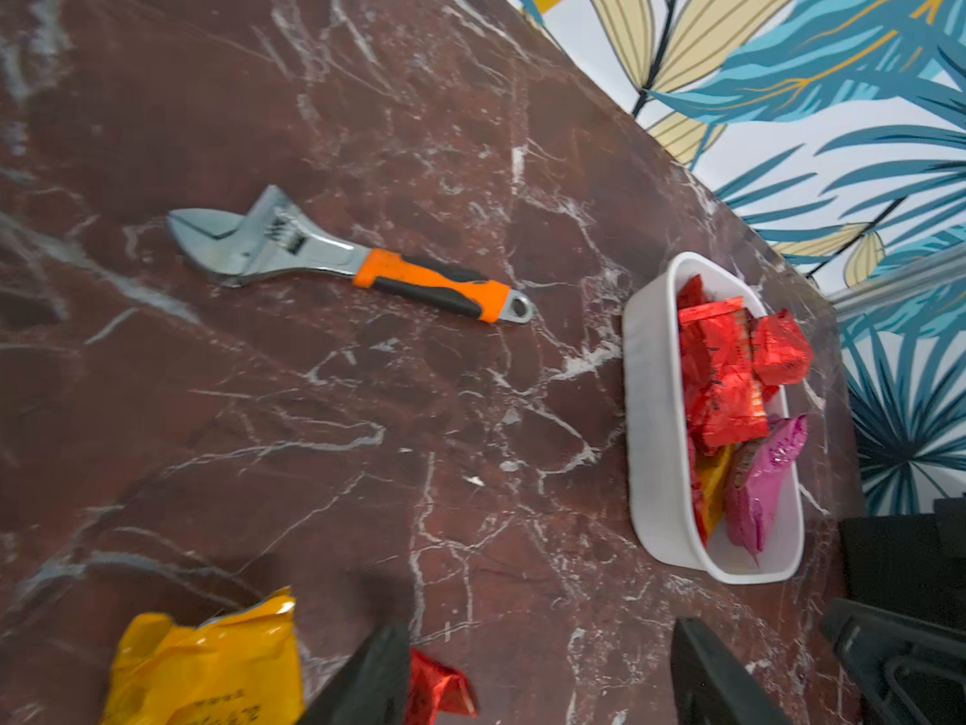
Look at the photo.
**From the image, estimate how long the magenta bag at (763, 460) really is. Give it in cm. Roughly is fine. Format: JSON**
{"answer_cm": 10}

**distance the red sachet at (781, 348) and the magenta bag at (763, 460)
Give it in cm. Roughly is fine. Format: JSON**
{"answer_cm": 9}

